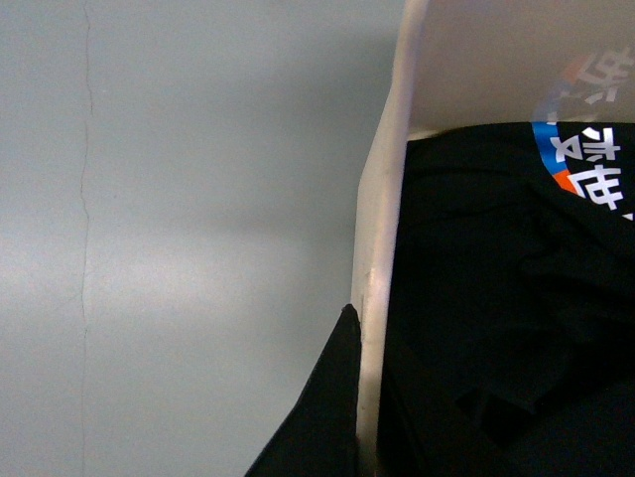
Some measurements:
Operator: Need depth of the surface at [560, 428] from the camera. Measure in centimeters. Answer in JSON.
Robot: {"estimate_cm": 22.3}
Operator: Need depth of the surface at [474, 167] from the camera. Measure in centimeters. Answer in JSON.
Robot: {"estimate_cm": 24.4}
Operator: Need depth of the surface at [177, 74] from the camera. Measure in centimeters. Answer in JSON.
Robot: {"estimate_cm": 28.2}
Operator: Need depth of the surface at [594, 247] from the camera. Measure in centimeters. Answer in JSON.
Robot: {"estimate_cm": 23.7}
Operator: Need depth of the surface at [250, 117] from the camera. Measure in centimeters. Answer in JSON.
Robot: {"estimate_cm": 28.3}
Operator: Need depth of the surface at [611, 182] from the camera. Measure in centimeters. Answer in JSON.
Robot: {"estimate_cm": 23.8}
